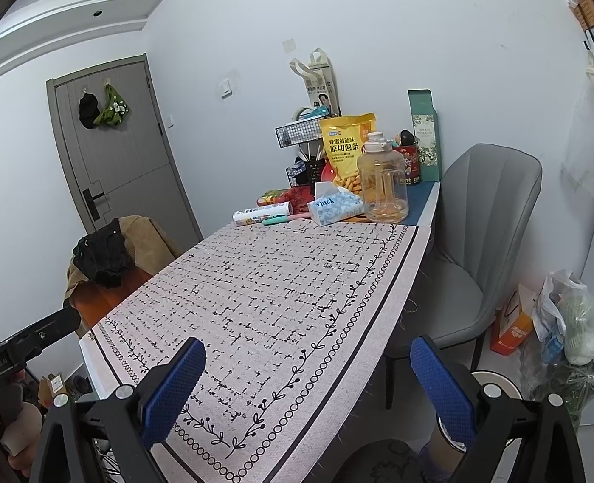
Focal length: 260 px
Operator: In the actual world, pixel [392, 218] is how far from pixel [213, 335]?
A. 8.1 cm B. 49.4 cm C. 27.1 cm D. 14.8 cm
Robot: B
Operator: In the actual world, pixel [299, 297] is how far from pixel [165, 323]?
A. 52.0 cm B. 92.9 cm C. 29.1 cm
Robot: C
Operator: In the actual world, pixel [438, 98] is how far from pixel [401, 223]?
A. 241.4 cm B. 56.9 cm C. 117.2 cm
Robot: B
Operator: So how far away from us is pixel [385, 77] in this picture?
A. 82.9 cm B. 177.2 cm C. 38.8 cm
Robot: A
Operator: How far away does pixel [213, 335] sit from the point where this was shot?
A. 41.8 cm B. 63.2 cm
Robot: A
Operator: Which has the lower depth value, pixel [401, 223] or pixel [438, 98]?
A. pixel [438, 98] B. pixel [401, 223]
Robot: B
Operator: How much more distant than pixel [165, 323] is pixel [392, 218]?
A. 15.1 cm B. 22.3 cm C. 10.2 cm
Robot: A
